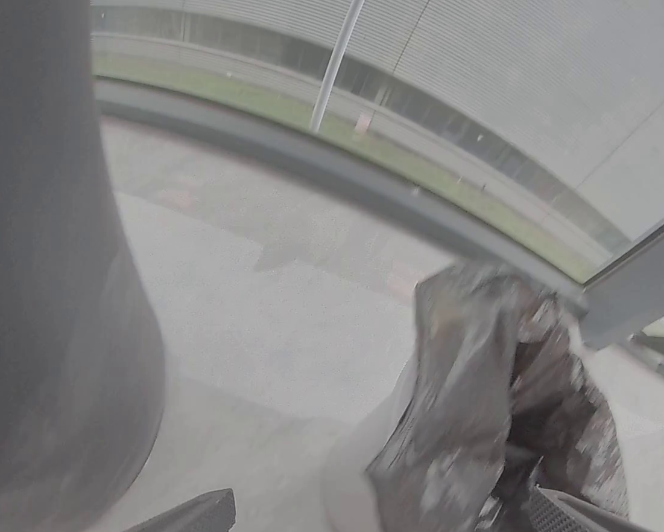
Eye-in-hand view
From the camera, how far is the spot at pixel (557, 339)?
187mm
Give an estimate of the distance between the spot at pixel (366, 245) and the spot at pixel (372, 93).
275mm
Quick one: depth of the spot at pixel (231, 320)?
393mm
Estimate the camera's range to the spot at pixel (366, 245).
534mm
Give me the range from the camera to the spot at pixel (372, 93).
540mm
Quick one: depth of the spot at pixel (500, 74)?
447mm
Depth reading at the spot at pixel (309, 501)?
291mm
